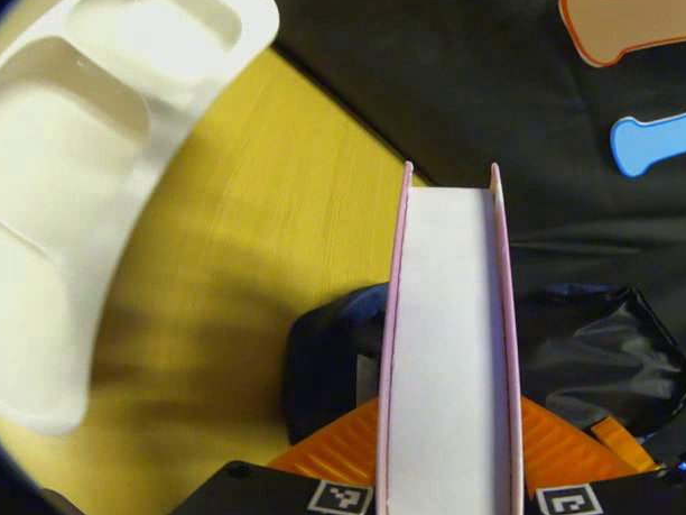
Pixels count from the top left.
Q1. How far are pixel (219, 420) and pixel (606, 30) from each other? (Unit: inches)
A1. Best guess: 22.2 inches.

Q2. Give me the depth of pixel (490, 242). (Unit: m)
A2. Looks like 0.112 meters.

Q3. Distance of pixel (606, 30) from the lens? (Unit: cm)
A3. I'd say 22.1 centimeters.

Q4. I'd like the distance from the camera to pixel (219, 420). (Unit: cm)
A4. Its depth is about 27.4 centimeters.

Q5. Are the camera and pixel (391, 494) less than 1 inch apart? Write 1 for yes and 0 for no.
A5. 0

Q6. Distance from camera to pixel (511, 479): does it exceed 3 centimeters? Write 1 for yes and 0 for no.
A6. 1

